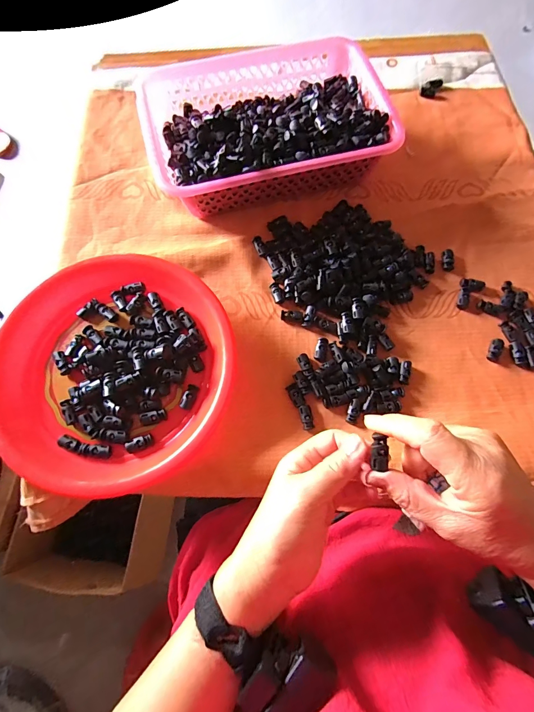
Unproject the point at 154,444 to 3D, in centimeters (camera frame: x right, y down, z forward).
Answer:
(-11.7, 9.2, 35.1)

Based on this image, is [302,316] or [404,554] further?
[302,316]

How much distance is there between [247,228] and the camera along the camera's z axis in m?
0.460

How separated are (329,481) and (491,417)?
9.76 inches

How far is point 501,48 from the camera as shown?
52.83 inches

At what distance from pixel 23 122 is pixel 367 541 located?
5.279 feet

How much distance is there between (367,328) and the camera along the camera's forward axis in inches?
15.59

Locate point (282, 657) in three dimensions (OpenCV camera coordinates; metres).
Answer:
(0.010, 0.199, 0.223)

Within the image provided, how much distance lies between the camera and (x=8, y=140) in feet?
3.786

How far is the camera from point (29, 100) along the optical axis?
1170 mm

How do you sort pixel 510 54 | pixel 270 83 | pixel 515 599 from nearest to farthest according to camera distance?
pixel 515 599 < pixel 270 83 < pixel 510 54

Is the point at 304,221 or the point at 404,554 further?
the point at 304,221

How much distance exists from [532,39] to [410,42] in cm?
127.0

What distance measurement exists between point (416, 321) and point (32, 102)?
151.5 cm

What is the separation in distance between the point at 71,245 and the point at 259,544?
43.2 cm

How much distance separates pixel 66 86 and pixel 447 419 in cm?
163.1

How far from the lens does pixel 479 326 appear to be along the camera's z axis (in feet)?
1.353

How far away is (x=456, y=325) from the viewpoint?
1.360 feet

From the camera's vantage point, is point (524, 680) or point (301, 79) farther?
point (301, 79)

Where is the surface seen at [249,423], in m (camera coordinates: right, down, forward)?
(-0.019, 0.073, 0.366)

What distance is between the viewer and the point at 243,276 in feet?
1.419

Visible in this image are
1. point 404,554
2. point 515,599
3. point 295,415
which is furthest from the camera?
point 295,415

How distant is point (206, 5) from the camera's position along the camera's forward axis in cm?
139.1
